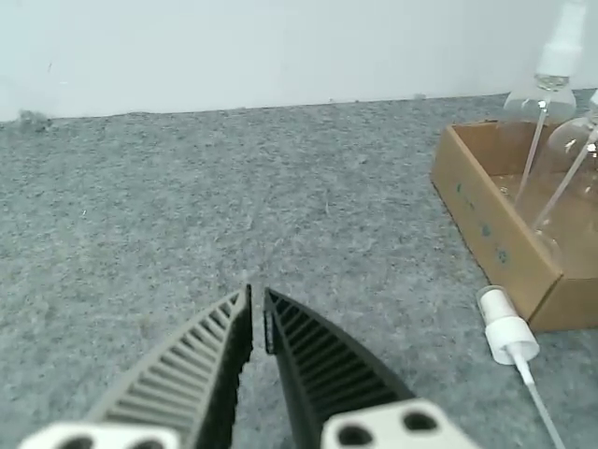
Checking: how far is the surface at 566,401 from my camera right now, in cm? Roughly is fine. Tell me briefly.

Looking through the camera, the surface at 566,401 is about 22 cm away.

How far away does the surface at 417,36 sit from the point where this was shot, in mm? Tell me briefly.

Looking through the camera, the surface at 417,36 is about 434 mm away.

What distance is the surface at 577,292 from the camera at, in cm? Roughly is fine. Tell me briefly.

Measured from the camera, the surface at 577,292 is 22 cm away.

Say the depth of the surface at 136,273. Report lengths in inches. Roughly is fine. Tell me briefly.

The z-distance from the camera to the surface at 136,273 is 11 in.

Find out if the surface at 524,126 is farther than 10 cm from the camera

Yes.

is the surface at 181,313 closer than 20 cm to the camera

No.

